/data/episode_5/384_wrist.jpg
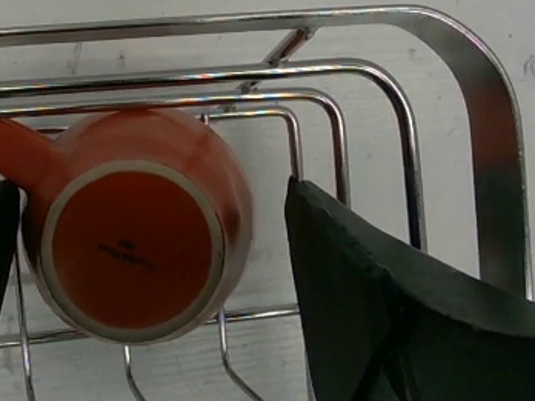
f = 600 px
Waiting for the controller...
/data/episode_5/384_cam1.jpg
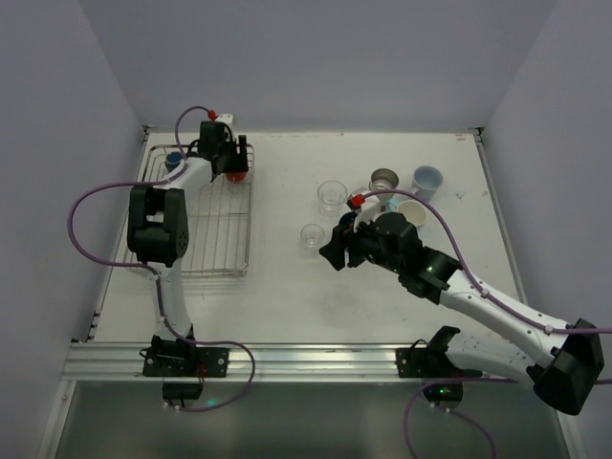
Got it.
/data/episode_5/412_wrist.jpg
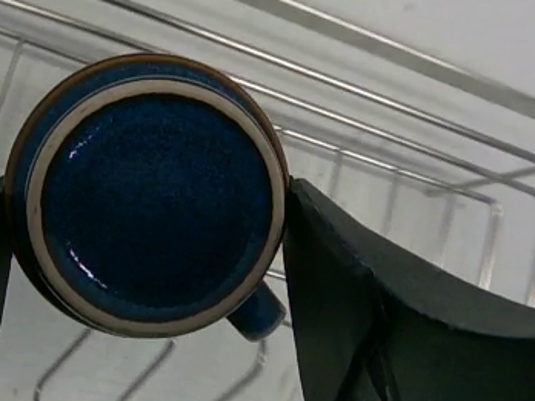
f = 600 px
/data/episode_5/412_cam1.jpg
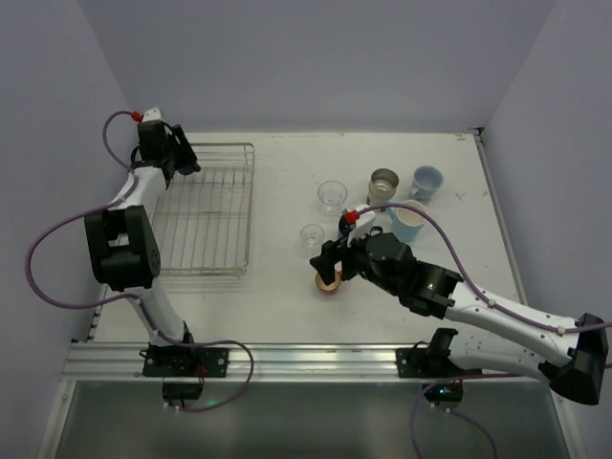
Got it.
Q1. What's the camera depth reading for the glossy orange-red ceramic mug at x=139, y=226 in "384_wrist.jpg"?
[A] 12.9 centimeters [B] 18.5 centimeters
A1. A

